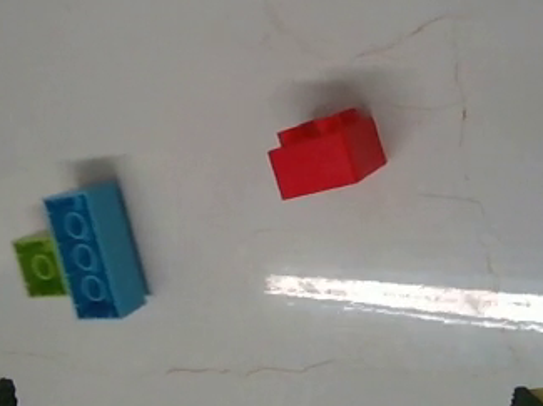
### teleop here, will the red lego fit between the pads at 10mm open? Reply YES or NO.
NO

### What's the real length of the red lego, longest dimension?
41mm

